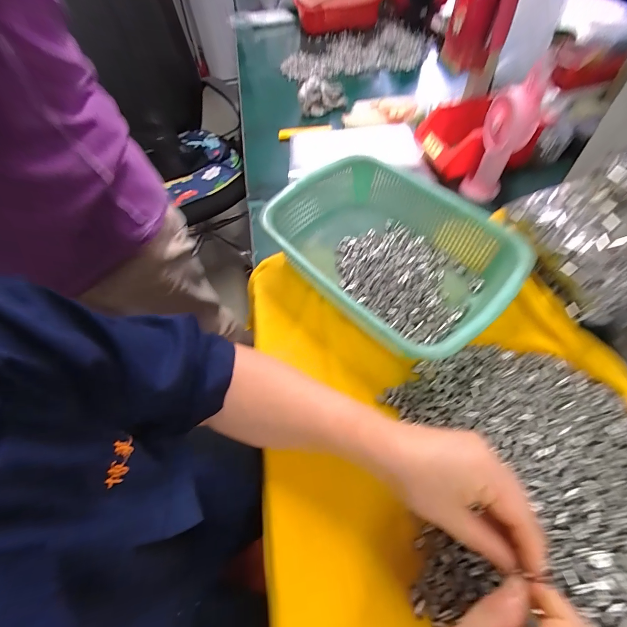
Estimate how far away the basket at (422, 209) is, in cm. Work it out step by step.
Endpoints: (299, 179), (492, 322)
Actual size ≈ 31.1 cm
Apparent size = √((492 - 299)² + (322 - 179)²) = 240 px
Focal length ≈ 310 px
Depth = focal length × actual size / apparent size = 310 × 31.1 / 240 = 40.2 cm
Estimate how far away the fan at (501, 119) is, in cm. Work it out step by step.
Endpoints: (547, 53), (479, 203)
Actual size ≈ 24.4 cm
Apparent size = √((547 - 479)² + (203 - 53)²) = 165 px
Depth = focal length × actual size / apparent size = 310 × 24.4 / 165 = 45.8 cm
